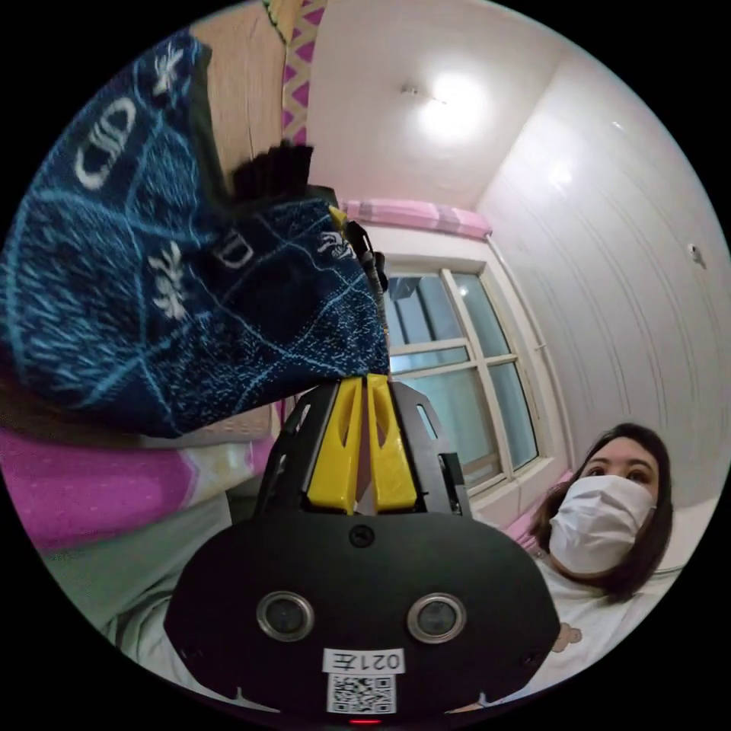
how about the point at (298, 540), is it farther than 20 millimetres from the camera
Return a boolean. true
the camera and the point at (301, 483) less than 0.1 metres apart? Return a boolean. true
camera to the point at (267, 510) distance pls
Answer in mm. 56 millimetres or so.
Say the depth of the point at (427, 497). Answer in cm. The point at (427, 497) sits about 6.1 centimetres away.
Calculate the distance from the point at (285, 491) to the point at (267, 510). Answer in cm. That's roughly 0.9 centimetres.
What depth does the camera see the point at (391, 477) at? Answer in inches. Around 2.7 inches.
